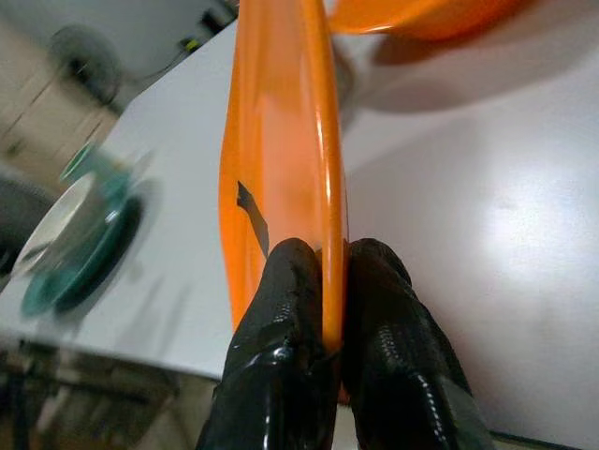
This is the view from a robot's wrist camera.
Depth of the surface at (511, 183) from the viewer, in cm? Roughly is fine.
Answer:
Looks like 18 centimeters.
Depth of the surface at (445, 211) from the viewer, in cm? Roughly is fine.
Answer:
Looks like 20 centimeters.
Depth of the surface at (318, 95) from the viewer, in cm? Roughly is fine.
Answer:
Looks like 7 centimeters.
